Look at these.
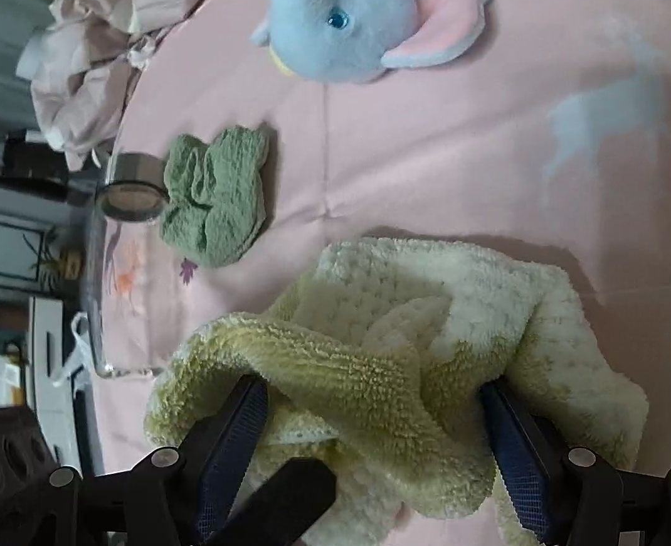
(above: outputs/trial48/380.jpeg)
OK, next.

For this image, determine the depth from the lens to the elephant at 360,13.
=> Somewhere near 5.1 inches.
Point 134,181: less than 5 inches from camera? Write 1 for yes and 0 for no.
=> 0
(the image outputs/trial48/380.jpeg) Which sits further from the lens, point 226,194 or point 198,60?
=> Point 198,60.
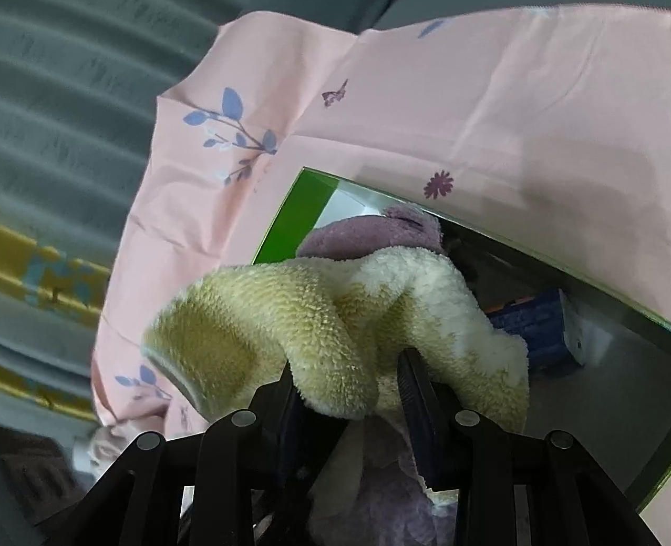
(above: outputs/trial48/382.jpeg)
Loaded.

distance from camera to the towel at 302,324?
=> Roughly 3.7 inches from the viewpoint.
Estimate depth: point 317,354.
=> Its depth is about 3.5 inches.
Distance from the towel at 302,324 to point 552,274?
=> That's roughly 3.4 inches.
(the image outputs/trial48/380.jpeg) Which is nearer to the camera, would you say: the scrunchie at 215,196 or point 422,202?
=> Point 422,202 is nearer the lens.
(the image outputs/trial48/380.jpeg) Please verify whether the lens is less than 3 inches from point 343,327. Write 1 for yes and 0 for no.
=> 0
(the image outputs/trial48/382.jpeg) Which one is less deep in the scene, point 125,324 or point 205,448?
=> Point 205,448, by the look of it.
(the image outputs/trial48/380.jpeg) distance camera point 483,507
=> Roughly 4.3 inches from the viewpoint.
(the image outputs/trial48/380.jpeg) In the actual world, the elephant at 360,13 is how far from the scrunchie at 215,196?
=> My estimate is 5.0 inches.
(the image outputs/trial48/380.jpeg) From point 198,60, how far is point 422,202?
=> About 11.8 inches, straight-line.
